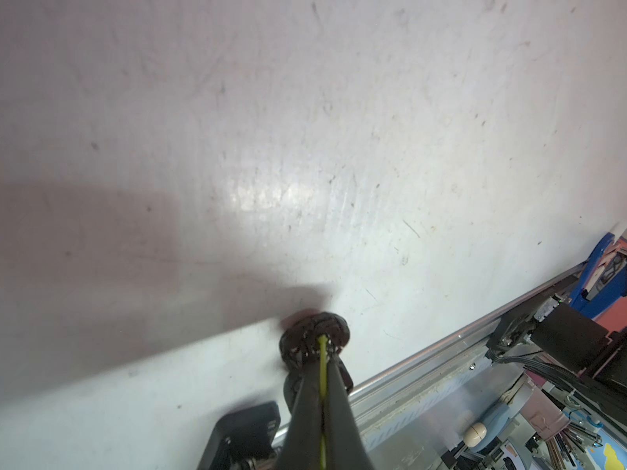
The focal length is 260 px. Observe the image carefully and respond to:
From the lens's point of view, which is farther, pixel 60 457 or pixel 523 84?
pixel 523 84

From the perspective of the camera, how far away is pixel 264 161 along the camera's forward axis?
76mm

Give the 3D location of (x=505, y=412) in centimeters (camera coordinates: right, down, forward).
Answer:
(45.8, 39.5, 62.3)

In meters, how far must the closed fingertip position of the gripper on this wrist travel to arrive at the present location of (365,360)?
0.092

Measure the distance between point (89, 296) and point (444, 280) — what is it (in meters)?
0.179

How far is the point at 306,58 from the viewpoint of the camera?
0.067m

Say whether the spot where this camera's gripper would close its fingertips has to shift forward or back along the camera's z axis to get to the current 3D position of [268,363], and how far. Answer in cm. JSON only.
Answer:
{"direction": "forward", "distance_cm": 2.9}

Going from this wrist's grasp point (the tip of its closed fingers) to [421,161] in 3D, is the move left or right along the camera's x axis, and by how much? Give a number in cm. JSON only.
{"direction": "right", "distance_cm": 4.3}

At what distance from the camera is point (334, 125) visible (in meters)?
0.081

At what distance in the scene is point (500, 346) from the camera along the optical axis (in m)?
0.315

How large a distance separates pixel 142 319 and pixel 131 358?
0.016 metres

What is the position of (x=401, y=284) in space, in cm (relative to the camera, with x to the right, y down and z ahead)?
(5.0, 2.6, 14.9)

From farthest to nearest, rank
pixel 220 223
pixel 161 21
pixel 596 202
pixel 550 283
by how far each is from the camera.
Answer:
pixel 550 283
pixel 596 202
pixel 220 223
pixel 161 21

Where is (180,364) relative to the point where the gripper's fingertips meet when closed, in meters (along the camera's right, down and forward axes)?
(-0.050, -0.005, 0.004)

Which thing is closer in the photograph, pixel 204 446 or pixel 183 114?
pixel 183 114

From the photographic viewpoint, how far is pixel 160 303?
3.24 inches

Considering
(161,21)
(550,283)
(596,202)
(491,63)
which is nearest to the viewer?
(161,21)

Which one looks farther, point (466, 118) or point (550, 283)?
point (550, 283)

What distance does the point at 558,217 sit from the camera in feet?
0.749

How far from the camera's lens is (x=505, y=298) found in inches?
10.62

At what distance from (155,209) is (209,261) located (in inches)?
0.87

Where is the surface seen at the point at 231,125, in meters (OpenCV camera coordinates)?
(-0.021, -0.026, 0.067)

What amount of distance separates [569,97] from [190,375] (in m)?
0.227

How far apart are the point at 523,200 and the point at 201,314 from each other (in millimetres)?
205

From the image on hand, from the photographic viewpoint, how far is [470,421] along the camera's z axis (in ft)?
1.899

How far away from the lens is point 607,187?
259 mm

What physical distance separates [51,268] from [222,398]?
0.086 metres
